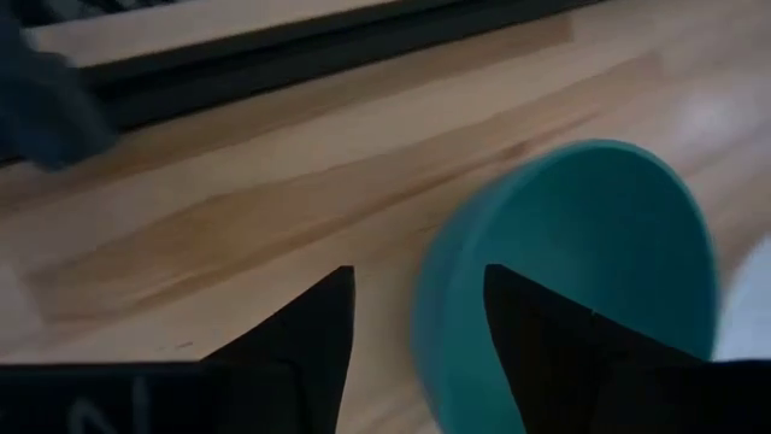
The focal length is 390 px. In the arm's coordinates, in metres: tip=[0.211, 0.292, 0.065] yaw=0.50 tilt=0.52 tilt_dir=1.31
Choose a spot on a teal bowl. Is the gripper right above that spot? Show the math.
Teal bowl: at (587, 221)
Spot straight below the gripper: (347, 264)
Error right in the picture ~ 0.118 m
Error up in the picture ~ 0.020 m
Picture right, in the arm's axes = (cos(yaw), sin(yaw)) = (cos(0.50), sin(0.50)) = (0.878, 0.479)
Picture up, in the arm's axes = (-sin(yaw), cos(yaw)) = (-0.479, 0.878)
Move = error right * picture right + error up * picture up = 0.118 * (0.878, 0.479) + 0.020 * (-0.479, 0.878) = (0.094, 0.074) m
Goal = tip + move = (0.211, 0.292) + (0.094, 0.074) = (0.305, 0.366) m
Distance to move = sqrt(0.094**2 + 0.074**2) = 0.120 m
Lined up (within 0.02 m)? 0.120 >= 0.02, so no
